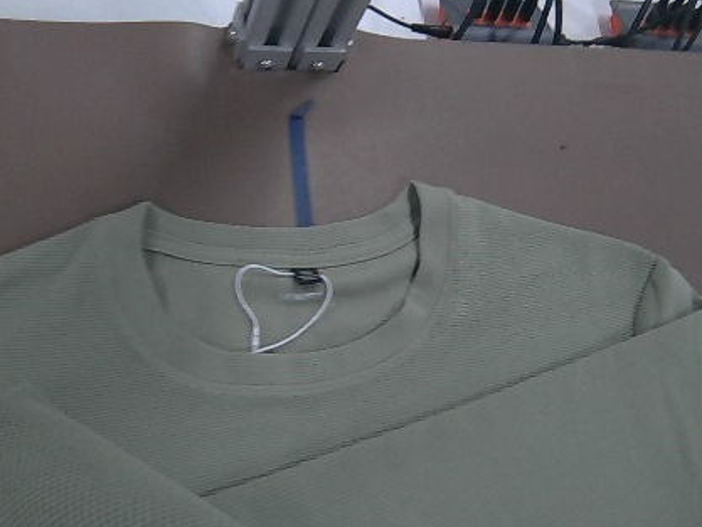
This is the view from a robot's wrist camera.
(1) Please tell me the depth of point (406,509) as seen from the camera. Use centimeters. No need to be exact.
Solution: 40 centimeters
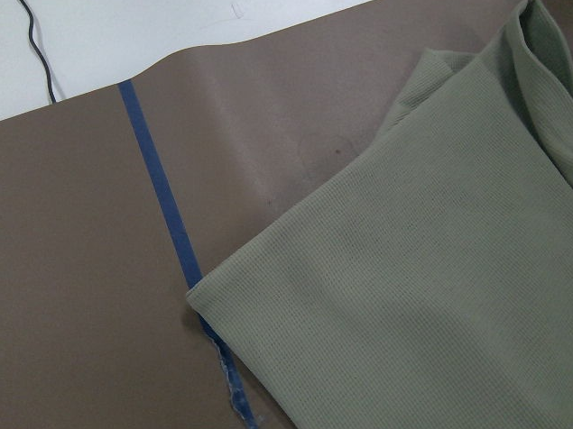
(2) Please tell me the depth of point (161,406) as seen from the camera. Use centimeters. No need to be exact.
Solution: 23 centimeters
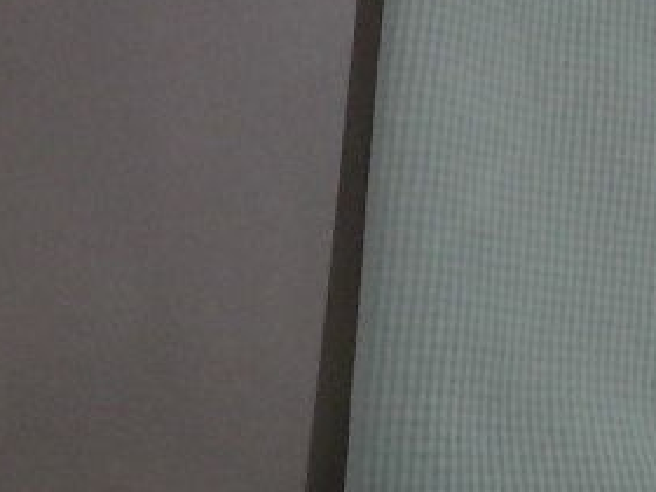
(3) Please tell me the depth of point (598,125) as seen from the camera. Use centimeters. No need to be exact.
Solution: 18 centimeters
